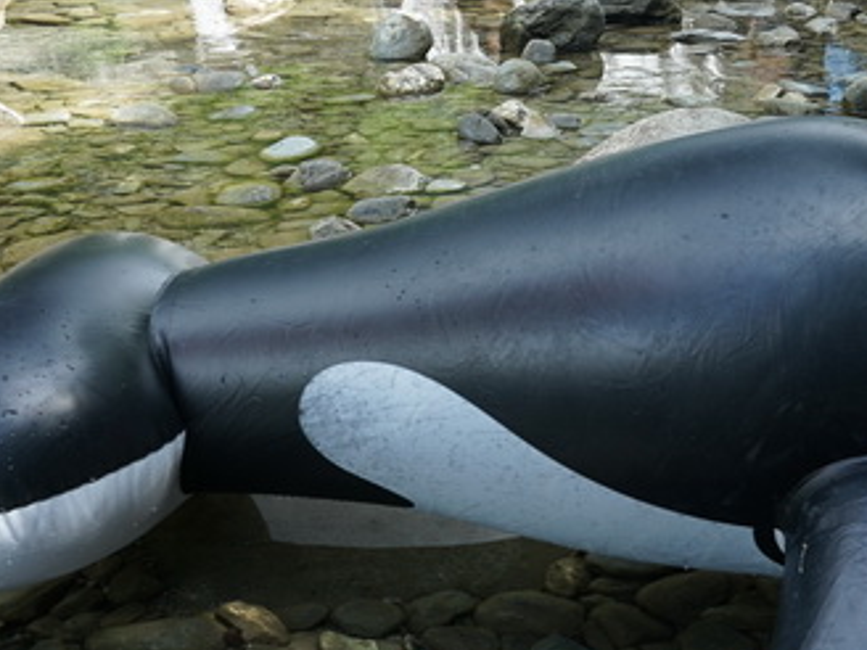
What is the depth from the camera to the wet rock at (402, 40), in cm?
679.7
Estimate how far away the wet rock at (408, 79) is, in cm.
608.0
